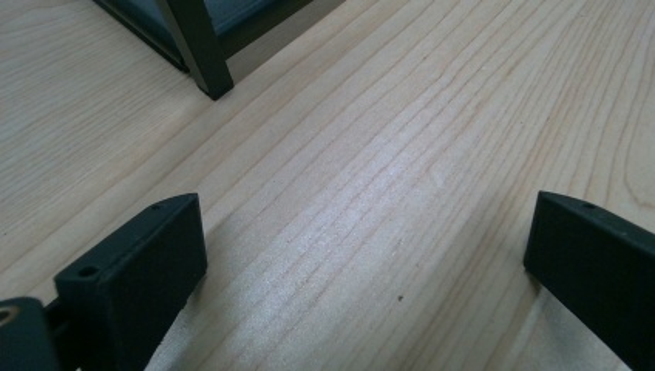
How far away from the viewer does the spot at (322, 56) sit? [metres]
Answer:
0.068m
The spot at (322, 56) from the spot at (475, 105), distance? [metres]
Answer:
0.031m
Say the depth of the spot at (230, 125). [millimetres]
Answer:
60mm
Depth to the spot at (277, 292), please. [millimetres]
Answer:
47mm
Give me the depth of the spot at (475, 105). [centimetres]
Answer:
6.2cm
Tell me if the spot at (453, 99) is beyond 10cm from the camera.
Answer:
no
